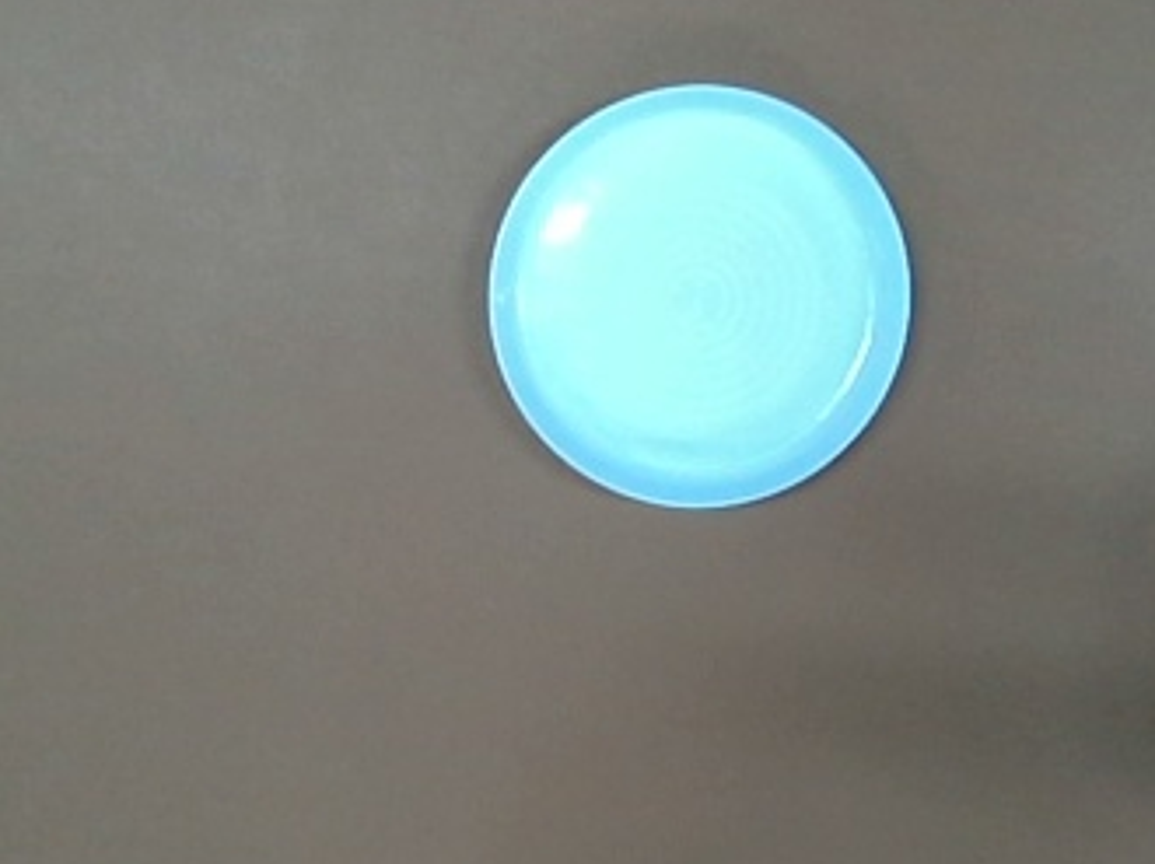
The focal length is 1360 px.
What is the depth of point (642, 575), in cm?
63.5
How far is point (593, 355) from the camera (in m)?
0.615
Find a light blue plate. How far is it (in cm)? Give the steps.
Position in the image: (698, 260)
Edges: (700, 85), (700, 505)
Apparent span = 505 − 85 = 420 px
Real span ≈ 18.6 cm
Distance = focal length × real span / apparent span = 1360 × 18.6 / 420 = 60.2 cm
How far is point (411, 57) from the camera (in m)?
0.609
